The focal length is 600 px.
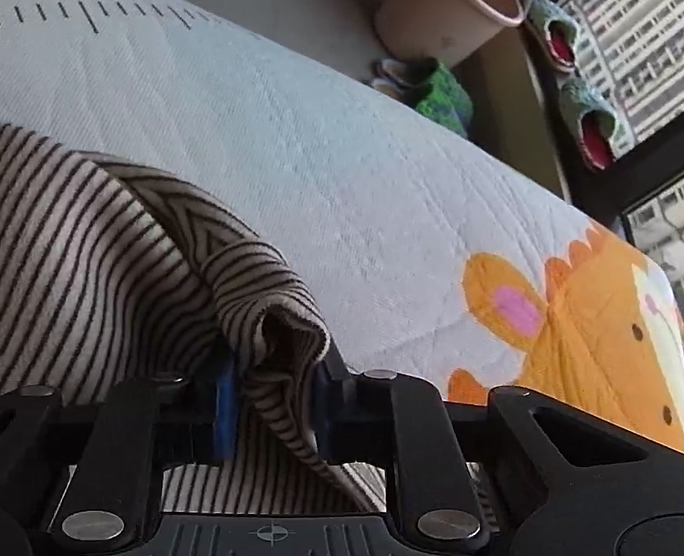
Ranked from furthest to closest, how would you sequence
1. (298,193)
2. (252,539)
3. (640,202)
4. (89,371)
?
(640,202), (298,193), (89,371), (252,539)

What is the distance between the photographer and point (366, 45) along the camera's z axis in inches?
52.97

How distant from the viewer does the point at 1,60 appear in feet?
0.61

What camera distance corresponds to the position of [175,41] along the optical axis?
0.24 m

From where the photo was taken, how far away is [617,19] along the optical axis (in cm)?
128.6

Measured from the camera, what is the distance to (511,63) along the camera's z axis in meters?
1.36

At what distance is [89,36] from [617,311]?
1.132 ft

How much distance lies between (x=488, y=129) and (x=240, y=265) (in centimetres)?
132.9

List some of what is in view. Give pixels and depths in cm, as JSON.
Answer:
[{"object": "quilted mat", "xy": [187, 92], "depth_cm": 23.2}]

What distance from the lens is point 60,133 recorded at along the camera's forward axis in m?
0.19

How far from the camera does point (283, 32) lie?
1.20 m

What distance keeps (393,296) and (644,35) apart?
1.30 meters

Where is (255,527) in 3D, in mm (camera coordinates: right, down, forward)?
(-9, 29, 64)

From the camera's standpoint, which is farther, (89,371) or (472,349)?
(472,349)

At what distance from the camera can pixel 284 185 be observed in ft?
0.79

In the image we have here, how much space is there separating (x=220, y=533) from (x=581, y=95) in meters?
1.32

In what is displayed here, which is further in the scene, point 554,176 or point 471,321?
point 554,176

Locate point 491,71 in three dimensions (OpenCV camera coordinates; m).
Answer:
(0.380, -0.499, 1.405)
